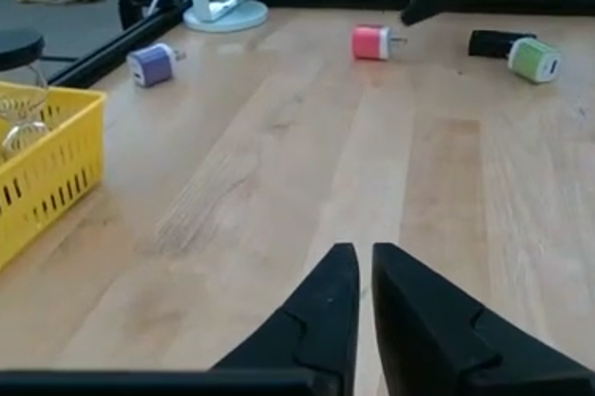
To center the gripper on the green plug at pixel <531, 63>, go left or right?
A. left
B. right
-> B.
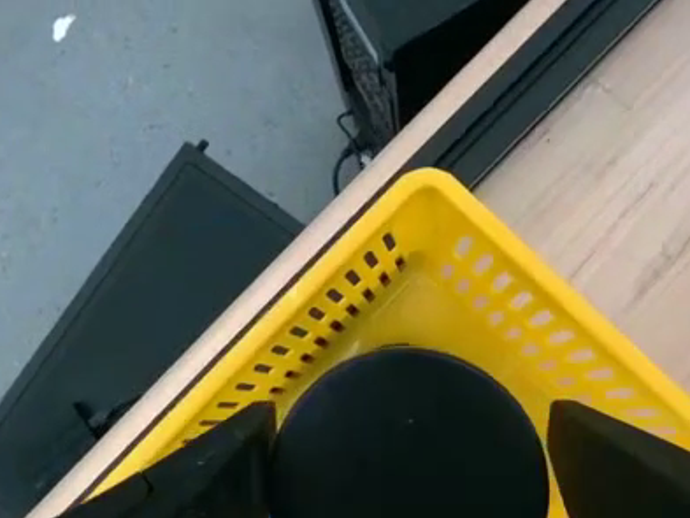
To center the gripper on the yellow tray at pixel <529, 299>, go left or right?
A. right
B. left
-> A.
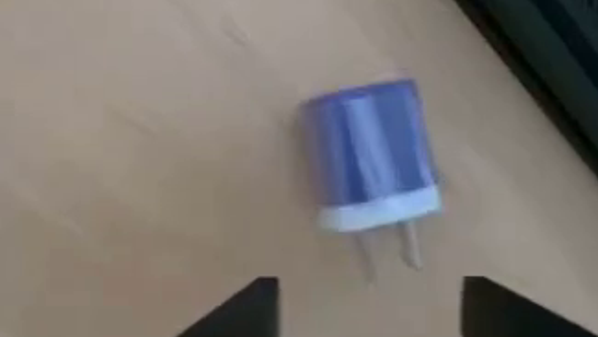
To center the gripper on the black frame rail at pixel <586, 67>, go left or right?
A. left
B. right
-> B.
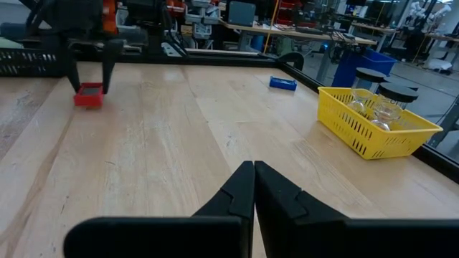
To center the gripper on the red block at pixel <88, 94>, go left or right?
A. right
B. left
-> B.
